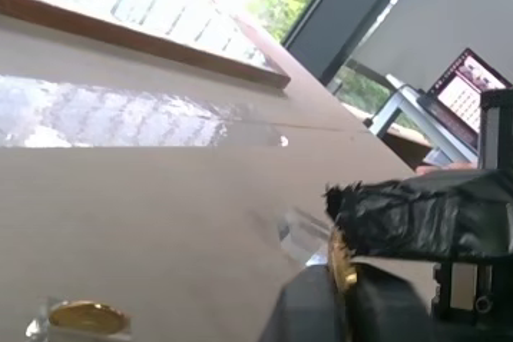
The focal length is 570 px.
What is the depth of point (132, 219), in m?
0.27
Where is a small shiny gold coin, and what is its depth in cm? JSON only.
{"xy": [89, 316], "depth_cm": 18.0}
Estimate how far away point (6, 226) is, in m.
0.21
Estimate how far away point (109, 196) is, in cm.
26.8
